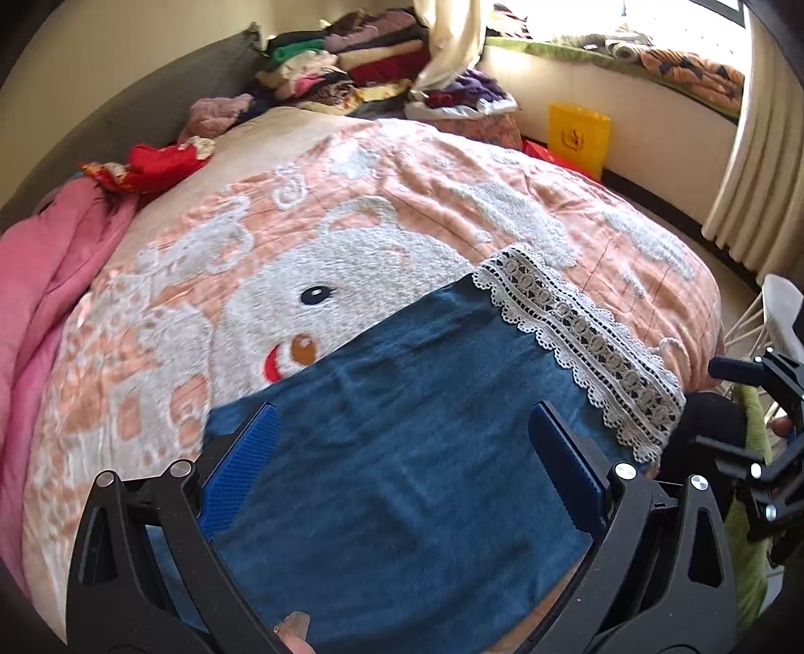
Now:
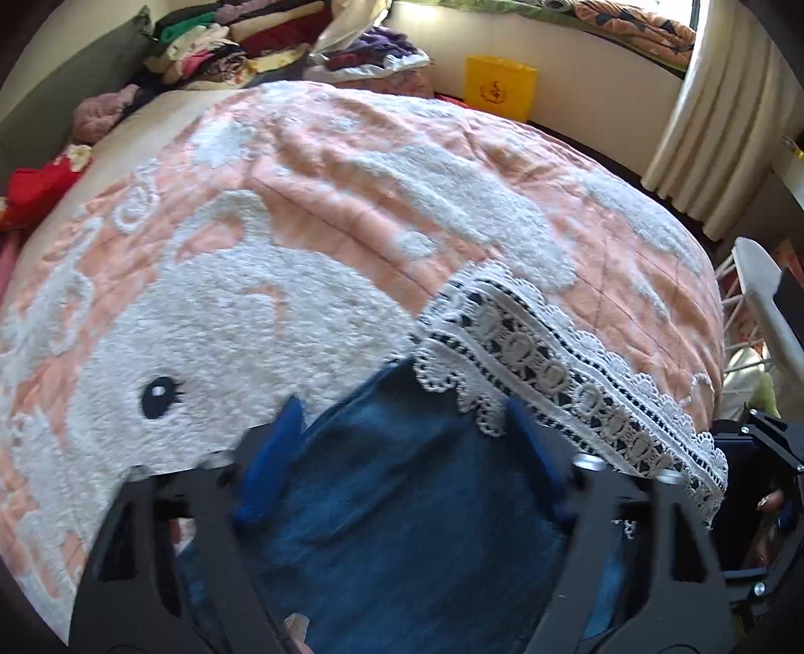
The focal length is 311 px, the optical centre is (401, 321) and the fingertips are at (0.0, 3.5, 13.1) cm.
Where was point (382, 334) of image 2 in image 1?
[458, 272]
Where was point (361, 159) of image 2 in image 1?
[455, 187]
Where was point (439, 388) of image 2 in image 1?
[482, 287]
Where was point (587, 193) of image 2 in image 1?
[603, 219]
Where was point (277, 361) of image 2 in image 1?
[401, 279]
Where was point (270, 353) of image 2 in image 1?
[397, 275]
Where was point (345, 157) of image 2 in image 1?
[445, 185]
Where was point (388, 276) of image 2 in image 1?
[465, 249]
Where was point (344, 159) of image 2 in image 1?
[444, 186]
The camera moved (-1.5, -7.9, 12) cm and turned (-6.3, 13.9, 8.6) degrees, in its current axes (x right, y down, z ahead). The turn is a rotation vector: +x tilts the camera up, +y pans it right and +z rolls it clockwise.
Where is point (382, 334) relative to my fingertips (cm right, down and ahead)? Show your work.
Same point in image 1: (458, 272)
Lens distortion: small
With the camera's turn undone = (458, 272) rotated by (6.3, -13.9, -8.6) degrees = (372, 235)
Parallax in y = 235 - 334 = -99 px
Pixels from centre = 235 - 321 = -86 px
Depth = (focal length * move down - pixels from centre * move ahead) / parallax = (311 * (-7.9) - (-86) * 12) / (-99) = (-2456.9 - (-1032)) / (-99) = -1424.9 / (-99) = 14.4 cm
Right of the camera = (x - centre x) * depth / focal length = (382 - 401) * 14.4 / 311 = -0.9 cm
Down from the camera = (y - centre y) * depth / focal length = (334 - 321) * 14.4 / 311 = 0.6 cm
From the fingertips = (right, down, depth) - fingertips = (-0.9, 0.6, 14.4) - (0.0, 3.5, 13.1) = (-0.9, -2.9, 1.3) cm
Between the fingers? no
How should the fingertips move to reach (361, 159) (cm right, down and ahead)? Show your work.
Same point in image 1: (455, 187)
Lens distortion: too large to triangulate
Depth ≈ 20.7 cm
Right of the camera ≈ -3.0 cm
Down from the camera ≈ -12.0 cm
From the fingertips = (right, down, depth) - fingertips = (-3.0, -12.0, 20.7) - (0.0, 3.5, 13.1) = (-3.0, -15.5, 7.6) cm
Between the fingers? no
